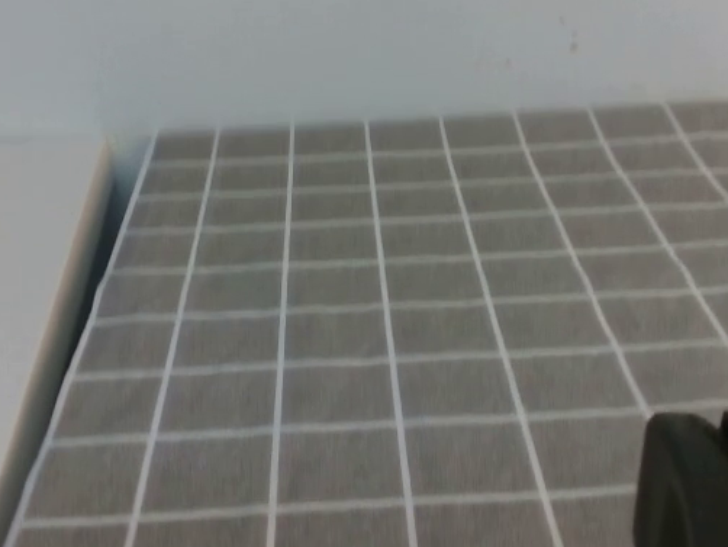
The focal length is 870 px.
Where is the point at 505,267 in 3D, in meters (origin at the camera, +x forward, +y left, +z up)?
(0.444, -0.072, 0.003)

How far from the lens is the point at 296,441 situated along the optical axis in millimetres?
343

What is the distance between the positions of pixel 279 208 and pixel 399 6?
17.5 centimetres

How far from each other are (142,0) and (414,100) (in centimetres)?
19.3

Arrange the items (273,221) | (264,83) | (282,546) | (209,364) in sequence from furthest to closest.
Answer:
(264,83) → (273,221) → (209,364) → (282,546)

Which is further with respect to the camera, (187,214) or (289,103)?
(289,103)

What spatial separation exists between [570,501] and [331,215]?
23.2cm

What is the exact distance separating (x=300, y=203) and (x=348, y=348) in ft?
0.463

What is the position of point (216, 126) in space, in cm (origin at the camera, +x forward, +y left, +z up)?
(61.0, 10.3, 10.3)

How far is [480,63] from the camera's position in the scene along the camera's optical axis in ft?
1.984

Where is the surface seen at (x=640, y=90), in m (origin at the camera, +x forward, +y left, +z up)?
(0.624, -0.197, 0.130)

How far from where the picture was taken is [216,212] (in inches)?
19.75

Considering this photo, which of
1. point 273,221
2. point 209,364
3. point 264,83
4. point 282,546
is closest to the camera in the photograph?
point 282,546

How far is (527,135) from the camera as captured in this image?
575 millimetres

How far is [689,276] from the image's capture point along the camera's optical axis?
43.5cm

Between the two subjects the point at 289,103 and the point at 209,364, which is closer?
the point at 209,364

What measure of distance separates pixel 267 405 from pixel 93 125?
13.07 inches

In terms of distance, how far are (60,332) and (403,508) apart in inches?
7.91

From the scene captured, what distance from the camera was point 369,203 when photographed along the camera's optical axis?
19.81 inches

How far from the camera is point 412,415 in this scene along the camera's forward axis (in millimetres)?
352

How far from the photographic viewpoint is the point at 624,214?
1.602ft

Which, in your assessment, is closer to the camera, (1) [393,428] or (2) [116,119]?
(1) [393,428]

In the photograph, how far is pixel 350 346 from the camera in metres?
0.391
